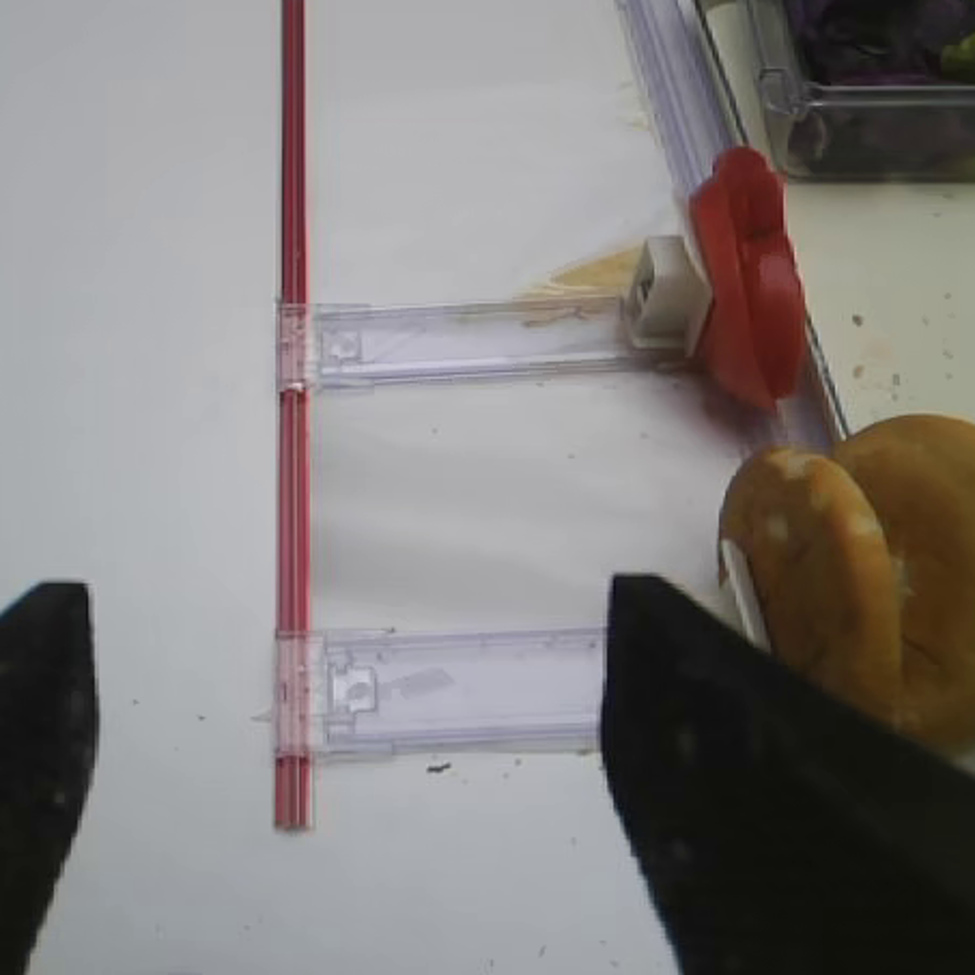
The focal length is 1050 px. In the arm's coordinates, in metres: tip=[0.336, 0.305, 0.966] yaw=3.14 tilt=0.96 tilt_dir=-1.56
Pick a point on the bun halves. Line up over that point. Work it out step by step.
Bun halves: pixel (889, 577)
Spot straight below the gripper: (358, 927)
Gap right in the picture ~ 0.126 m
Gap up in the picture ~ 0.059 m
Picture right, in the arm's axes = (cos(yaw), sin(yaw)) = (cos(3.14), sin(3.14)) = (-1.000, 0.002)
Picture up, in the arm's axes = (-sin(yaw), cos(yaw)) = (-0.002, -1.000)
Move = gap right * picture right + gap up * picture up = 0.126 * (-1.000, 0.002) + 0.059 * (-0.002, -1.000) = (-0.126, -0.059) m
Target = tip + move = (0.336, 0.305) + (-0.126, -0.059) = (0.210, 0.246) m
Length of the move = sqrt((-0.126)**2 + (-0.059)**2) = 0.139 m
Lined up to begin with (within 0.02 m)? 0.139 >= 0.02, so no
